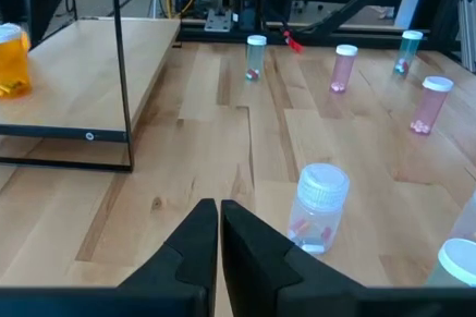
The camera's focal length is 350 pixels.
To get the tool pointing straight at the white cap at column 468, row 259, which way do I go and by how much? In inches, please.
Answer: Shift 5.3 in to the right and 2.3 in down.
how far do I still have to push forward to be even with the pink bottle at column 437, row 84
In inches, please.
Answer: 10.4 in ahead.
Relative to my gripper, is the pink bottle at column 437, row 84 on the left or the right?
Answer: Right, as far as I can tell.
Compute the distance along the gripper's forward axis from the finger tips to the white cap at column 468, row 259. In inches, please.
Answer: Roughly 2.1 in.
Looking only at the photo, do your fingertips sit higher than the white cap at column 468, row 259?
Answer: Yes.
